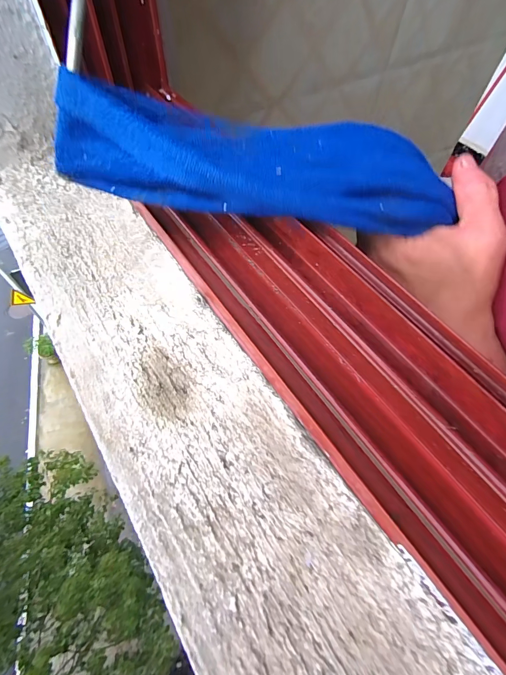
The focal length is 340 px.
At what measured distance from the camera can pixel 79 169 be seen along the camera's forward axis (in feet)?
0.59

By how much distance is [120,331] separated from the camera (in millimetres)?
206

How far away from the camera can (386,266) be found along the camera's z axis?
21.6cm

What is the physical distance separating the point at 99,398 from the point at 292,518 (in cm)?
12.0

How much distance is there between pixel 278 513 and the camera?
0.15 meters

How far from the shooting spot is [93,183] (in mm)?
186

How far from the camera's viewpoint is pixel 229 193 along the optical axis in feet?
0.60

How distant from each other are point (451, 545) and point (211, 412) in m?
0.12

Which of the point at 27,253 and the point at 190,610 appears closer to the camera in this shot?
the point at 190,610

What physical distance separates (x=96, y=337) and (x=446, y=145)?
1333mm

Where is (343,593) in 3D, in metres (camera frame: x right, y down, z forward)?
(0.037, 0.104, 0.136)

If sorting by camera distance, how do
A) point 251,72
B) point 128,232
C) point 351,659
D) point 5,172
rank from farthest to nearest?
1. point 251,72
2. point 5,172
3. point 128,232
4. point 351,659

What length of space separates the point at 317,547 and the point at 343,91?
80.5 cm

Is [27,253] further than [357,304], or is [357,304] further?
[27,253]

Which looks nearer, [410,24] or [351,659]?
[351,659]

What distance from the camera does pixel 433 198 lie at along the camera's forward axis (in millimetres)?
192

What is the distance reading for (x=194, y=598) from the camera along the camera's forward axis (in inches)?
5.57

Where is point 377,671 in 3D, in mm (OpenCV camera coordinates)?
(46, 124, 124)

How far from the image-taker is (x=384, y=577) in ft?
0.45

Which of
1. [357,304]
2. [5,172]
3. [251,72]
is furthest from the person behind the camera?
[251,72]

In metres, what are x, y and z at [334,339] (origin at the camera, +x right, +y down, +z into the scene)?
(0.044, 0.001, 0.178)

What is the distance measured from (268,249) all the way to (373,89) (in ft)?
2.47

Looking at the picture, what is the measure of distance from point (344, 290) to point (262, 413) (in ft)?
0.28
